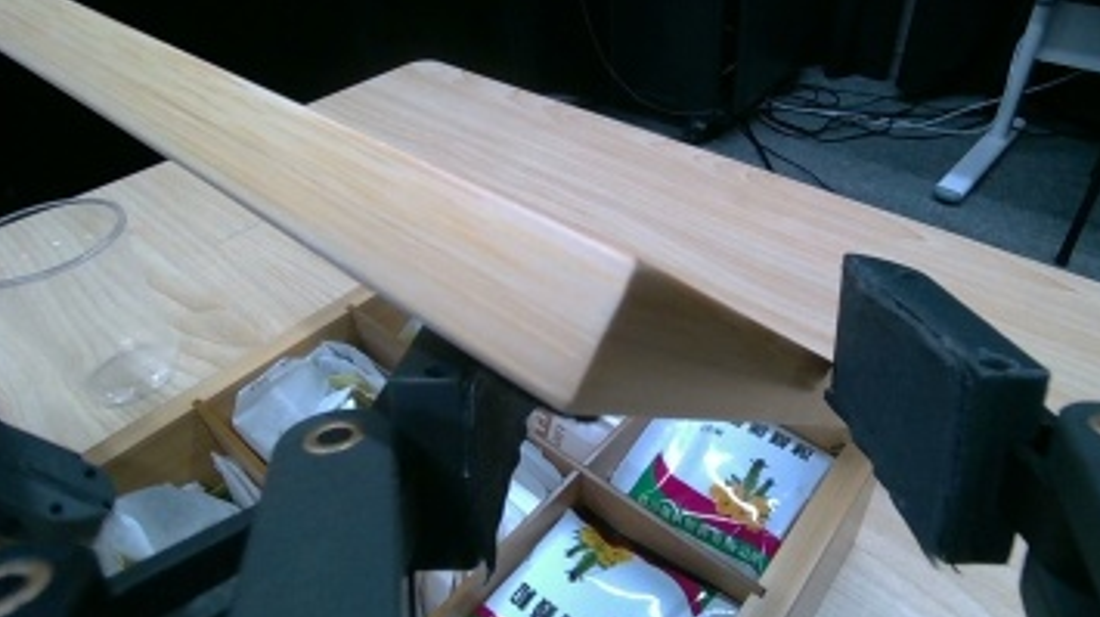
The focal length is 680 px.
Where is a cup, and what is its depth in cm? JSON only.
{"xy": [72, 327], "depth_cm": 31.9}
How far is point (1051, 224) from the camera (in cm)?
161.8
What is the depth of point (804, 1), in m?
2.02
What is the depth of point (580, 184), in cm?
52.2
